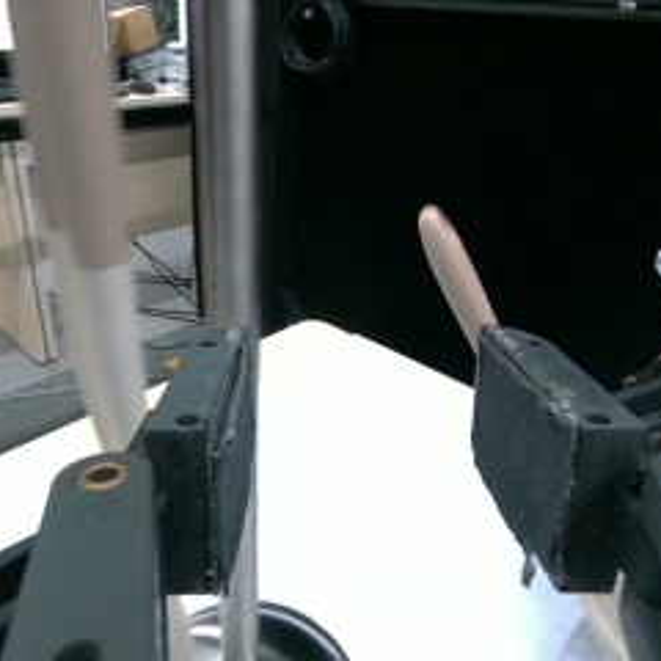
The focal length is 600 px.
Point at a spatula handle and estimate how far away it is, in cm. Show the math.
Location: (78, 207)
Endpoints: (50, 226), (126, 215)
Size in the image = √((126 − 50)² + (226 − 215)²) = 77 px
Actual size ≈ 1.8 cm
Distance = focal length × actual size / size in the image = 600 × 1.8 / 77 = 14.0 cm
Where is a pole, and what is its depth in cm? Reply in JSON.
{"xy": [227, 166], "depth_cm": 17.1}
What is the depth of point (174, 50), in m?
2.045
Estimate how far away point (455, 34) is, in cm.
117.3
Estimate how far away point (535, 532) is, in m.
0.083
